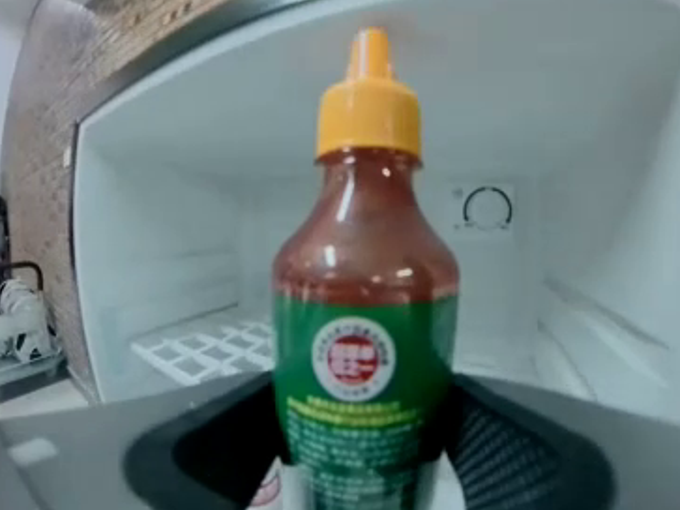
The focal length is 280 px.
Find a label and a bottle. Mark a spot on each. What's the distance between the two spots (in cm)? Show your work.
Label: pixel (360, 375), depth ≈ 6.1 cm
Bottle: pixel (364, 276), depth ≈ 6.1 cm
Offset in the image plane ≈ 2.3 cm
Depth offset = 6.1 - 6.1 = 0.0 cm
Distance = √(offset in the image plane² + depth offset²) = √(2.3² + 0.0²) = 2.3 cm
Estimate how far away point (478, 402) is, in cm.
6.7
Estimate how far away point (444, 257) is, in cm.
7.1
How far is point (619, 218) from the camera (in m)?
0.100
